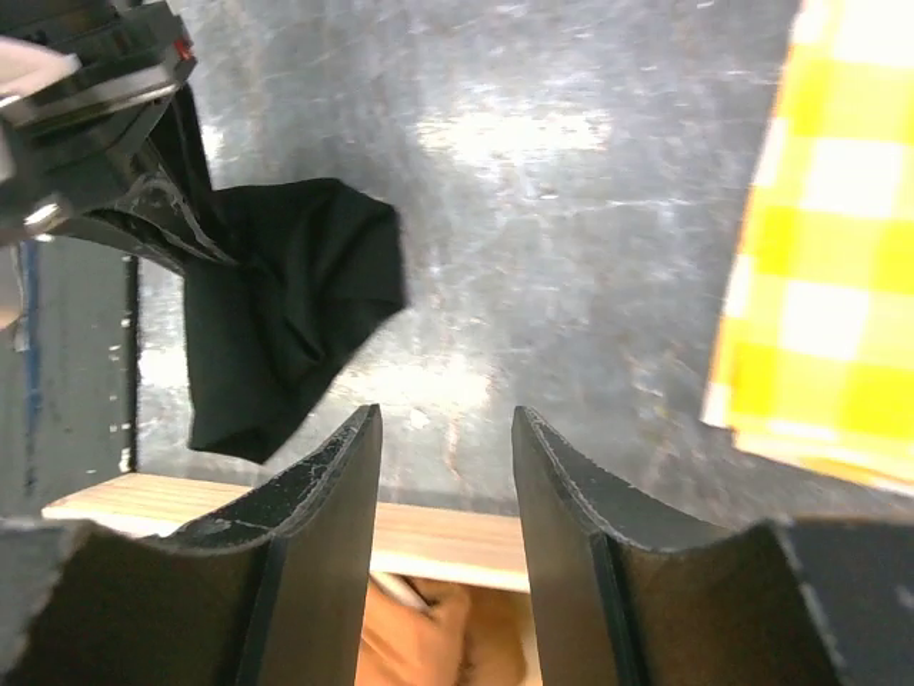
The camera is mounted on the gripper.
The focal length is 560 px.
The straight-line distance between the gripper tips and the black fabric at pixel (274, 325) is 13 cm.
